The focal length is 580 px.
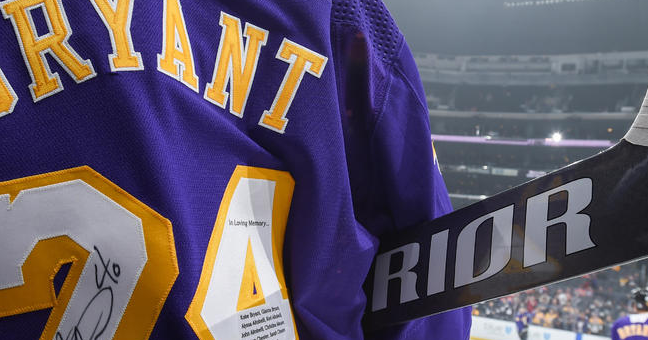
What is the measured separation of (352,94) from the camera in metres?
0.63

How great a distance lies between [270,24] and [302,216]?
19 centimetres

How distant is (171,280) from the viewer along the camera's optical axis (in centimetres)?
45

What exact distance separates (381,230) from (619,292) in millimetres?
15841

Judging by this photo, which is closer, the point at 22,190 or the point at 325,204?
the point at 22,190

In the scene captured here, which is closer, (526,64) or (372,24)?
(372,24)

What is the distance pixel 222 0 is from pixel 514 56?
24.6 meters

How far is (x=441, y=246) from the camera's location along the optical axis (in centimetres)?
64

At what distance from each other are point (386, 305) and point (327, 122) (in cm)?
24

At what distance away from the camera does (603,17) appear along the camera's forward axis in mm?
21871

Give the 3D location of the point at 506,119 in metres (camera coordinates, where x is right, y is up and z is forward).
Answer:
(6.79, 1.88, 21.10)

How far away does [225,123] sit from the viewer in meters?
0.51

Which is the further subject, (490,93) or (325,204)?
(490,93)

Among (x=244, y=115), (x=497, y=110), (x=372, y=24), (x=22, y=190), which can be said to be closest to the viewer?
(x=22, y=190)

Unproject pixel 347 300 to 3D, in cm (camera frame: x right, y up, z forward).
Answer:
(3, -14, 60)

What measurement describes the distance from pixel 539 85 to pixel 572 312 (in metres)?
11.0

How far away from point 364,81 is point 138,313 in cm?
33

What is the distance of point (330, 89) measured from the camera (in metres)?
0.57

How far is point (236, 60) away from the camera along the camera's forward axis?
54 centimetres

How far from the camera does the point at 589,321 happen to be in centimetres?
1280

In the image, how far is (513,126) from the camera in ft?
68.2

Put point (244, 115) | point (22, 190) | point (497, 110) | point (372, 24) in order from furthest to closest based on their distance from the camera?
point (497, 110) > point (372, 24) > point (244, 115) > point (22, 190)

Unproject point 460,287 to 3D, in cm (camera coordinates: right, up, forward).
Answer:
(15, -13, 61)
